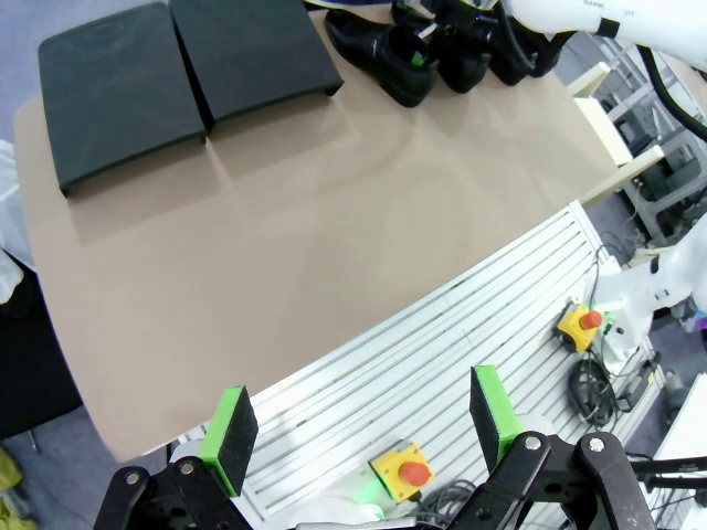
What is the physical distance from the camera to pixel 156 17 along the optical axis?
18.00 inches

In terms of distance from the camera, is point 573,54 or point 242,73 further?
point 573,54

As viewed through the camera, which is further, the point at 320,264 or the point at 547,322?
the point at 547,322

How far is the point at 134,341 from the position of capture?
44.4 centimetres

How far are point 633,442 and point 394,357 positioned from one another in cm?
192.6

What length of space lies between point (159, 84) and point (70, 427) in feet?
4.083

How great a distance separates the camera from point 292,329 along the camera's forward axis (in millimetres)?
510

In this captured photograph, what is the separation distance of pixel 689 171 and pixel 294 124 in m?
2.786

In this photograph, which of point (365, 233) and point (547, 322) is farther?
point (547, 322)

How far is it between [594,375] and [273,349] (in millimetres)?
725

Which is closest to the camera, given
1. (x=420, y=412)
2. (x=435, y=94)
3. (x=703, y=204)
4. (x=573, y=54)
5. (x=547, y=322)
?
(x=420, y=412)

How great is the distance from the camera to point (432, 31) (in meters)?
0.558

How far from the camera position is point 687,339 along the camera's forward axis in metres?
2.068

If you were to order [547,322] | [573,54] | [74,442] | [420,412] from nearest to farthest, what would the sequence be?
[420,412] → [547,322] → [74,442] → [573,54]

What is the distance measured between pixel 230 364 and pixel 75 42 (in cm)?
51.8

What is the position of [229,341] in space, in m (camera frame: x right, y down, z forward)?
(-0.162, 0.088, 0.481)

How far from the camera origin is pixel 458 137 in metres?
0.703

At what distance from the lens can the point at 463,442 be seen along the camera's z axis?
2.214ft

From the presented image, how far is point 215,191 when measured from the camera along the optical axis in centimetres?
53.3

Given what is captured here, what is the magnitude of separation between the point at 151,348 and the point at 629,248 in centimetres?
251.8

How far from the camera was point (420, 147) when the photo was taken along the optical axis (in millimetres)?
665

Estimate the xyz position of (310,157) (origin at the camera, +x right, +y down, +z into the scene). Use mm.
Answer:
(-73, -174, 594)

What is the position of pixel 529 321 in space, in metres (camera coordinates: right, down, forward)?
(0.362, 0.107, 0.795)
